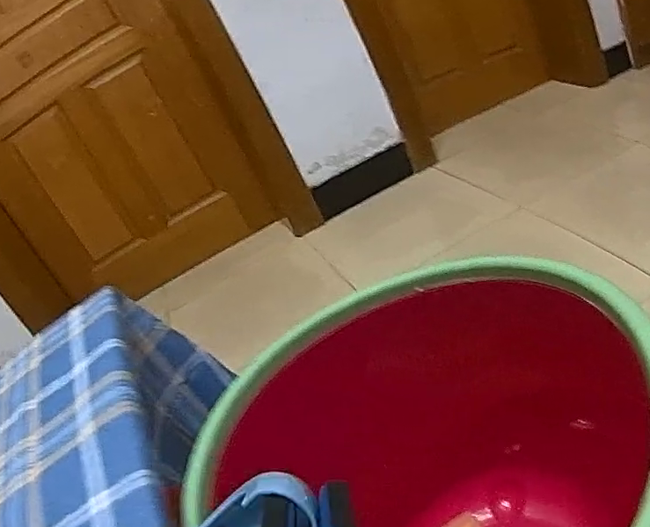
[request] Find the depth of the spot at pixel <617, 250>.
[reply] 109.5 centimeters
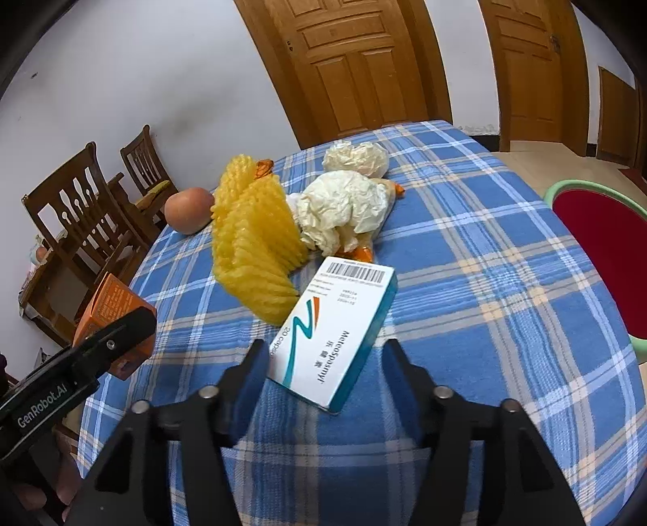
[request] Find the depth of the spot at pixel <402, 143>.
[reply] 29.2 centimeters
